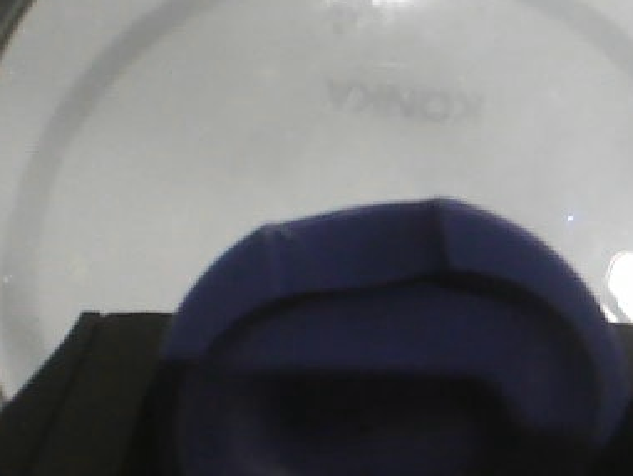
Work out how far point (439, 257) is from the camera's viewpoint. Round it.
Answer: 9 cm.
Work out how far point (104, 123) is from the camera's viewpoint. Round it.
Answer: 19 cm.
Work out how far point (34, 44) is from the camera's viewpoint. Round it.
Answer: 18 cm.
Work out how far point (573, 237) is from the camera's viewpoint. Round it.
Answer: 19 cm.
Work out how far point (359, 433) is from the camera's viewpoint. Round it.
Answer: 9 cm.
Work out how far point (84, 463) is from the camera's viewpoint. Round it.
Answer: 9 cm.
